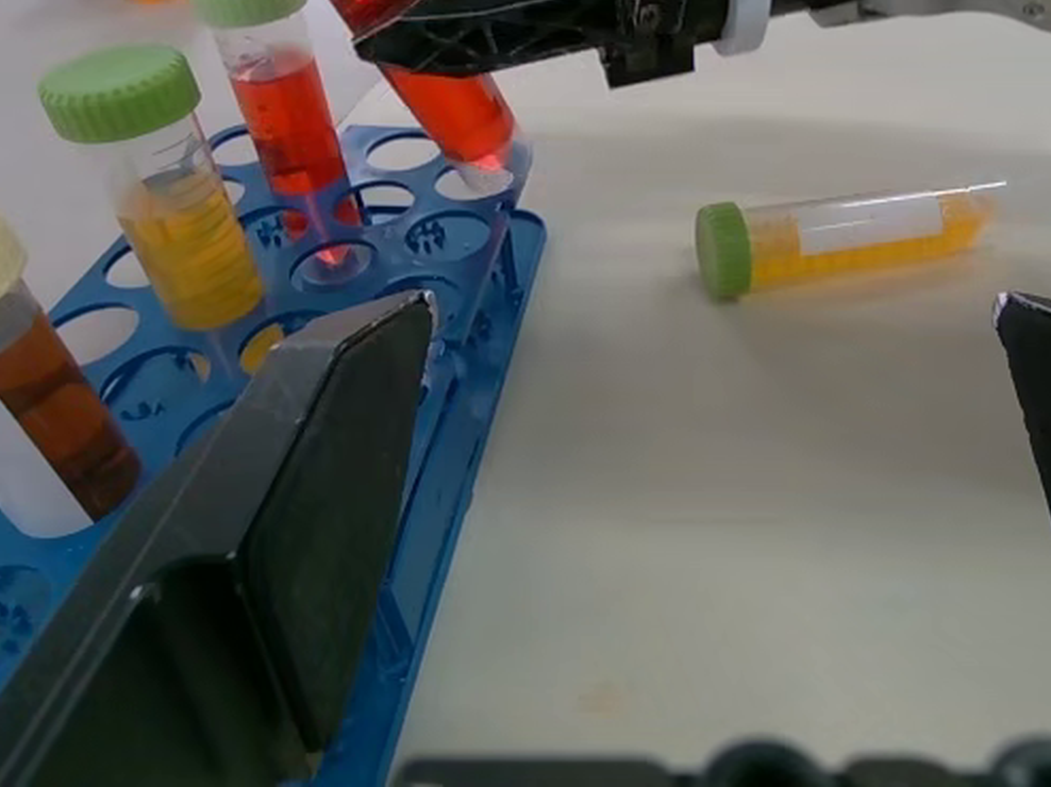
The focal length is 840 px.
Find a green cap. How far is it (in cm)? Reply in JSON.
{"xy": [118, 94], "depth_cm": 20.0}
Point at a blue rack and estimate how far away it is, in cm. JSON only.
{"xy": [169, 381], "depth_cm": 22.7}
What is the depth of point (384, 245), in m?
0.265
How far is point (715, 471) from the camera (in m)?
0.258
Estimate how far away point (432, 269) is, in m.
0.255
